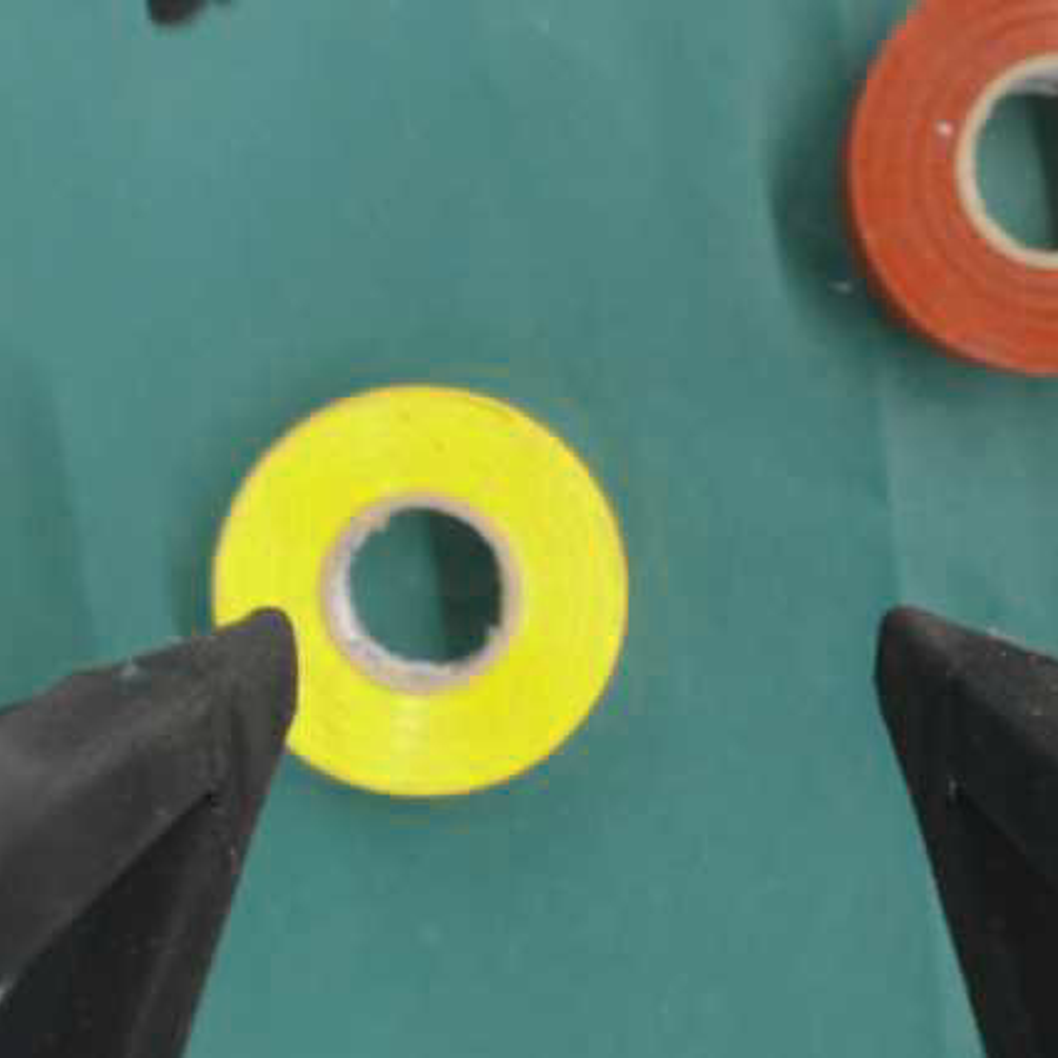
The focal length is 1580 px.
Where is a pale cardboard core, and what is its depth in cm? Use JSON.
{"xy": [415, 676], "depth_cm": 29.1}
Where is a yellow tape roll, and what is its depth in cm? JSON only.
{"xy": [398, 726], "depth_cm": 28.9}
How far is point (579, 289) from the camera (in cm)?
30.0
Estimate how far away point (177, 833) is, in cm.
14.0
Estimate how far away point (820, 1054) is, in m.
0.311
